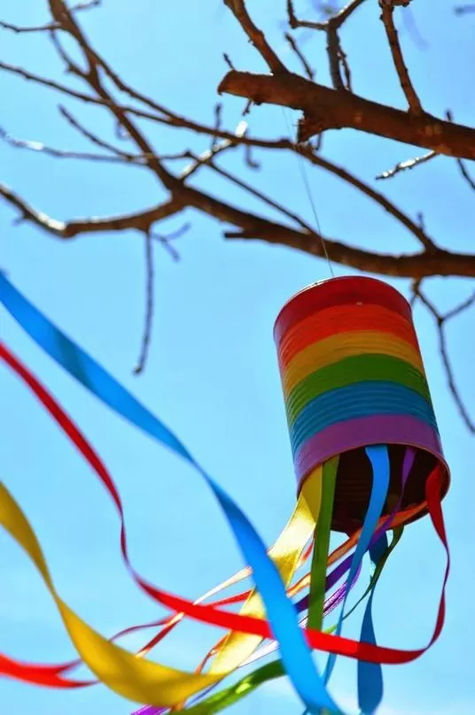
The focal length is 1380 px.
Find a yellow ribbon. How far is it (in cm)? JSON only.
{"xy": [284, 565], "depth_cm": 67.9}
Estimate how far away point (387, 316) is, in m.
0.73
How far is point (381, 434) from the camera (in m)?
0.68
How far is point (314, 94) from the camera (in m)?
0.79
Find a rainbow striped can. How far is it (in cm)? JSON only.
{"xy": [357, 391], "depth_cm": 69.6}
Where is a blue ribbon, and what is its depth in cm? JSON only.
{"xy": [367, 533], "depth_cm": 65.4}
